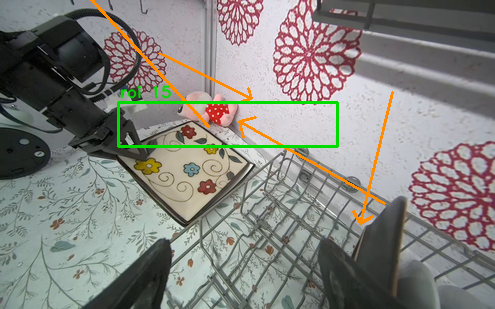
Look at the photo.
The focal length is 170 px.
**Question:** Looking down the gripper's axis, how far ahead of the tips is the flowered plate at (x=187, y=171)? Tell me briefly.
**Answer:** Approx. 26.0 cm.

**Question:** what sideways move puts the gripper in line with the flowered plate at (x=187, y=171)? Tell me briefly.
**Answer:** 12.3 cm left.

